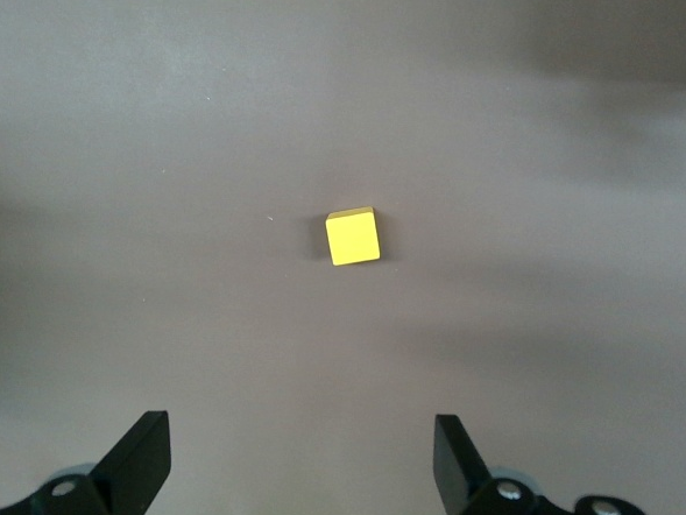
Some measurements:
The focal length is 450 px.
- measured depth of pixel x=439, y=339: 53.4 centimeters.
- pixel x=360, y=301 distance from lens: 52.8 centimeters.
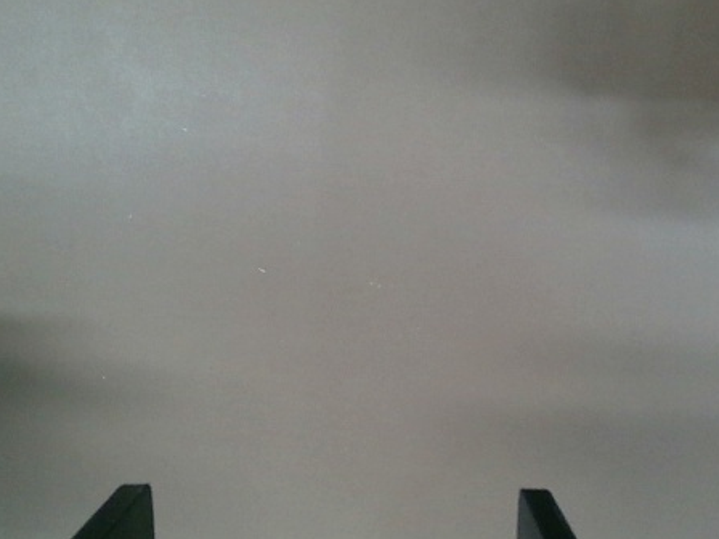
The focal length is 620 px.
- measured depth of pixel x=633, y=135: 54.0 centimeters.
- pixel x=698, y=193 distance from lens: 54.3 centimeters.
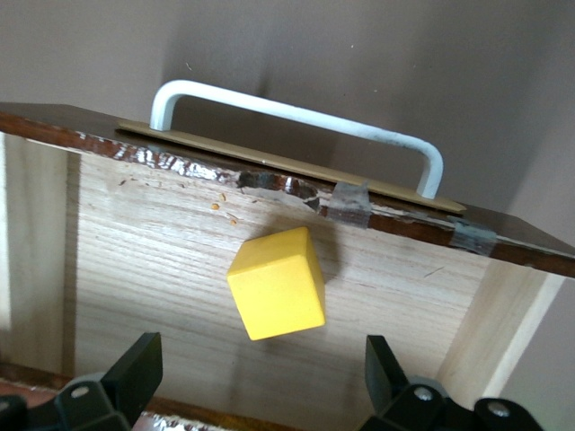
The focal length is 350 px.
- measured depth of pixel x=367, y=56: 30.8 centimeters.
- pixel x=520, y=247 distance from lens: 16.4 centimeters.
